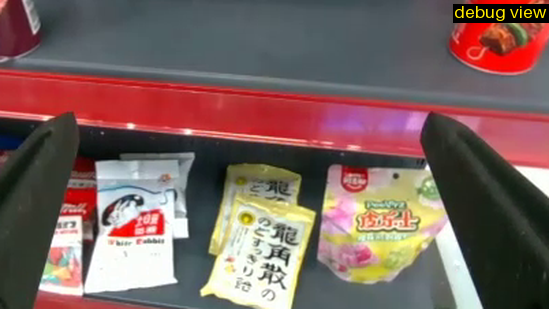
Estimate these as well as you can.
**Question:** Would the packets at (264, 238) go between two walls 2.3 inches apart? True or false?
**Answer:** False

